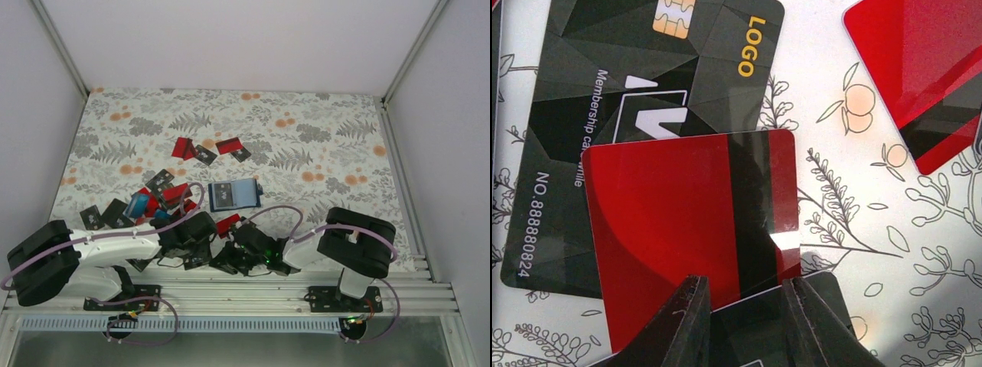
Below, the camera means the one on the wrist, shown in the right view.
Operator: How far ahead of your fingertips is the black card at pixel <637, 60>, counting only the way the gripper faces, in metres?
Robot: Estimated 0.02 m.
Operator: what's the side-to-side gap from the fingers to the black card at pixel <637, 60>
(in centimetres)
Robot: Roughly 3 cm left for the black card at pixel <637, 60>.
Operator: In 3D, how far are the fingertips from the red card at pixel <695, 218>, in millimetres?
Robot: Something like 25 mm.
